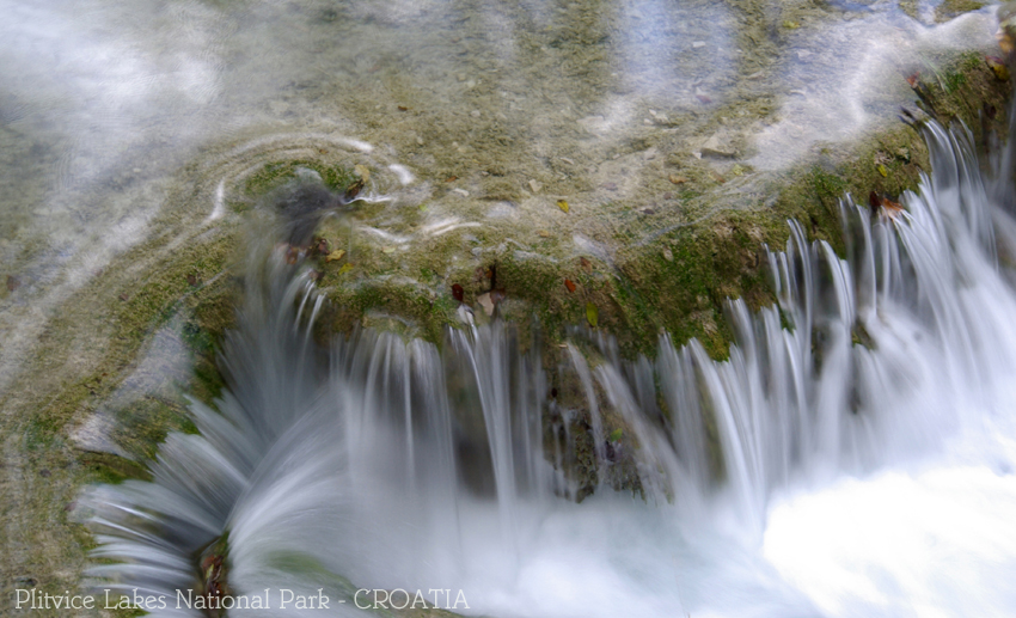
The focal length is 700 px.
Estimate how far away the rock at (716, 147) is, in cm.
435.5
